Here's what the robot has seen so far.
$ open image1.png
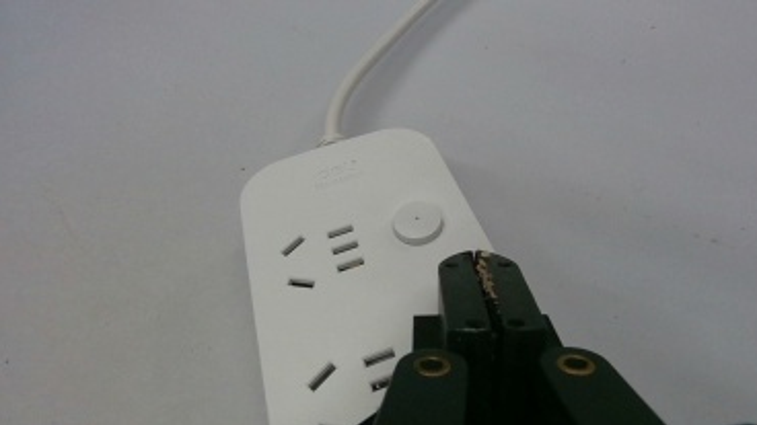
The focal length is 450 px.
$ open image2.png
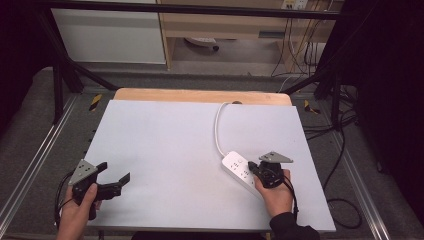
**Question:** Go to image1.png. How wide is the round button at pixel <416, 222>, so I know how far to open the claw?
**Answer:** 0.014 m.

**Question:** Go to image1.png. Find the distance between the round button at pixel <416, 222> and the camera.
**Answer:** 0.129 m.

